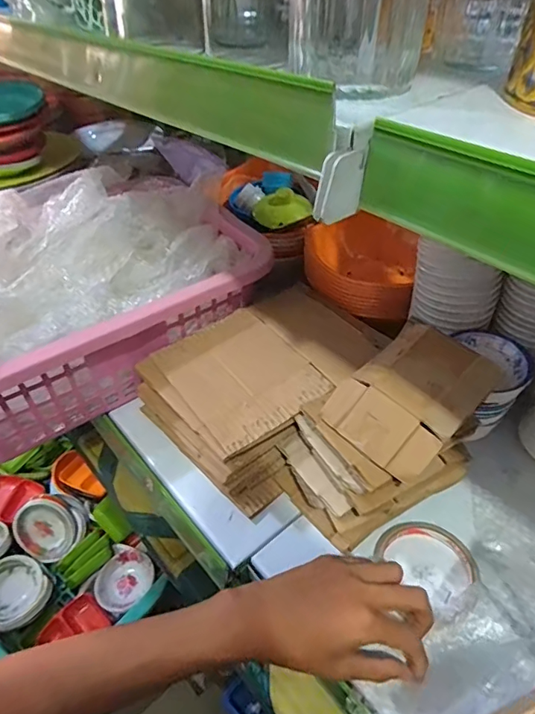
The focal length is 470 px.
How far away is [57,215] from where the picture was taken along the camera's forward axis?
1.781 feet

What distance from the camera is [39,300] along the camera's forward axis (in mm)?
490

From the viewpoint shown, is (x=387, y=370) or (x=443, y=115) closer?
(x=443, y=115)

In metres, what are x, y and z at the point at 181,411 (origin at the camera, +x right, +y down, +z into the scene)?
(-0.086, 0.054, 0.475)

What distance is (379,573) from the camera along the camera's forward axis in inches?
14.35

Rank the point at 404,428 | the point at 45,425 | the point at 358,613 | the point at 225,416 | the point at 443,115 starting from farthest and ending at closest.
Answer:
the point at 45,425 > the point at 225,416 > the point at 404,428 > the point at 358,613 > the point at 443,115

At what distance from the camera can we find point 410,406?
38.8cm

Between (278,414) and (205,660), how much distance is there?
0.204 meters

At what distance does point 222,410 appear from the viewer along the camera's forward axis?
45.4cm

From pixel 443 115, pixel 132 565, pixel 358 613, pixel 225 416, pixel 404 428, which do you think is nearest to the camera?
pixel 443 115

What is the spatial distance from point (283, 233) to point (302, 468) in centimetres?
32.4

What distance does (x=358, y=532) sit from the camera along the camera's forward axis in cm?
43.5

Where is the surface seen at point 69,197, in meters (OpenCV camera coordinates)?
(-0.225, -0.181, 0.536)

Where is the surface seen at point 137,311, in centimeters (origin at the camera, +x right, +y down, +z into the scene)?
(-13.8, -4.8, 50.1)

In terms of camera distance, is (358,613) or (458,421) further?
(458,421)

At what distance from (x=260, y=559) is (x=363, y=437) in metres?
0.157

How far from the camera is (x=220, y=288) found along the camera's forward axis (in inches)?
20.71

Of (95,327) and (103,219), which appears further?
(103,219)

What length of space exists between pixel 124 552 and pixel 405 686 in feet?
1.745

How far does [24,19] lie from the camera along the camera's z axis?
0.480m

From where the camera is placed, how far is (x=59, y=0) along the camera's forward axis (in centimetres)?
43.6

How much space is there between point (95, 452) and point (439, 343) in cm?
50.9

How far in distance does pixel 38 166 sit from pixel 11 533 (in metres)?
0.621
